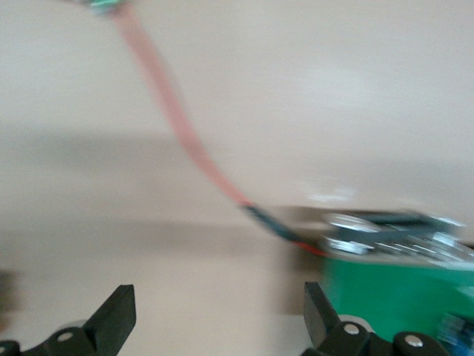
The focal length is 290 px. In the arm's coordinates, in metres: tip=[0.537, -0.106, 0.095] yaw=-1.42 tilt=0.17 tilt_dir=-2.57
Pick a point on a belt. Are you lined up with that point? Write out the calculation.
Belt: at (400, 297)
Going straight down, the gripper lands at: (220, 221)
Gap right in the picture ≈ 0.138 m
Gap up in the picture ≈ -0.044 m
Picture right, in the arm's axes = (cos(yaw), sin(yaw)) = (cos(-1.42), sin(-1.42)) = (0.150, -0.989)
Picture up, in the arm's axes = (-sin(yaw), cos(yaw)) = (0.989, 0.150)
Move = gap right · picture right + gap up · picture up = 0.138 · (0.150, -0.989) + (-0.044) · (0.989, 0.150) = (-0.023, -0.143) m
Target = tip + move = (0.537, -0.106) + (-0.023, -0.143) = (0.514, -0.249) m
Length of the move = √((-0.023)² + (-0.143)²) = 0.145 m
Lined up (within 0.02 m)? 0.145 ≥ 0.02, so no
